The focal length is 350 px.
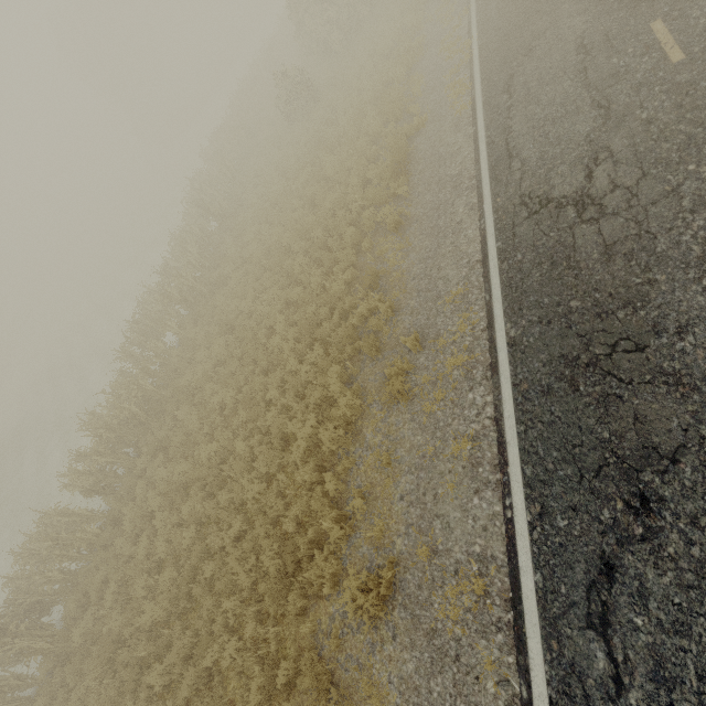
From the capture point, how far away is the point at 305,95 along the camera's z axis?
18188mm

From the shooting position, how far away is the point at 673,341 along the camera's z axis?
4.73 meters

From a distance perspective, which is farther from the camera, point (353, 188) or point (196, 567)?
point (353, 188)

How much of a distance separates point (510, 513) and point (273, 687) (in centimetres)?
505

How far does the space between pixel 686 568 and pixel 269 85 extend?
110 feet

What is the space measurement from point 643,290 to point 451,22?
47.8 feet

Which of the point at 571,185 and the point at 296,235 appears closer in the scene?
the point at 571,185

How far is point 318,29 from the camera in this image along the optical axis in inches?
768

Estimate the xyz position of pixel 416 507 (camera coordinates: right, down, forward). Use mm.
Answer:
(1093, 2670, 6082)

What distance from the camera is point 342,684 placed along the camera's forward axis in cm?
554

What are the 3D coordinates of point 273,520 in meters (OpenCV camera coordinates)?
(-1.80, 3.76, 7.93)

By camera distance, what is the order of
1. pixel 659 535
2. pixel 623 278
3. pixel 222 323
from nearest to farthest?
pixel 659 535
pixel 623 278
pixel 222 323

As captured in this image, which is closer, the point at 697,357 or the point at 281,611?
the point at 697,357

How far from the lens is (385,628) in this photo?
5.53m

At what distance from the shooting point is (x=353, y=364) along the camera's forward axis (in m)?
8.62

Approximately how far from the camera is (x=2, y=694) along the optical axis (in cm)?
1017

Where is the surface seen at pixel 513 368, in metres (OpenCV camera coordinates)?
(2.72, 0.27, 5.97)

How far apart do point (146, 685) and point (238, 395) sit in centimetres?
672

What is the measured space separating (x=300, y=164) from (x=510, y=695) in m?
17.2

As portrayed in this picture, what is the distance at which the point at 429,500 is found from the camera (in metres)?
6.00

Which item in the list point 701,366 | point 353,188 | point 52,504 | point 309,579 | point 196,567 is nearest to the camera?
point 701,366
